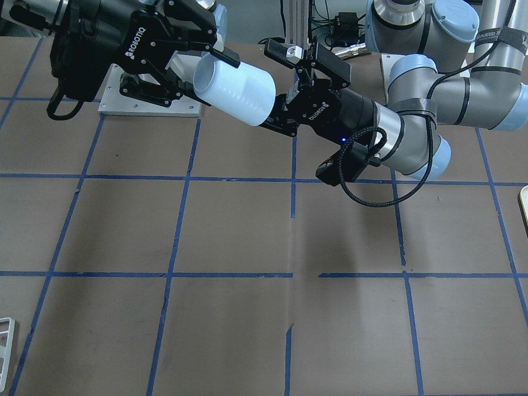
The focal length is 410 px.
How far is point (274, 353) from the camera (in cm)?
77.0
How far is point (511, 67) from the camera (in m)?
0.618
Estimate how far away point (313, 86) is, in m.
0.506
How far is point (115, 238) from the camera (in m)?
0.871
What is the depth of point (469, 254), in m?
0.897
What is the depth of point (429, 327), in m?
0.812
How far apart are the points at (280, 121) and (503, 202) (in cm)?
62.8
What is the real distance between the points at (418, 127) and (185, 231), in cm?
56.1
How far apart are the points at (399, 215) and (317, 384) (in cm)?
40.7
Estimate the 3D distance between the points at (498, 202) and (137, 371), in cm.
84.7
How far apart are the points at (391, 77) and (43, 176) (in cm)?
82.0
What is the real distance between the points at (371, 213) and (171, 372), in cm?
52.4
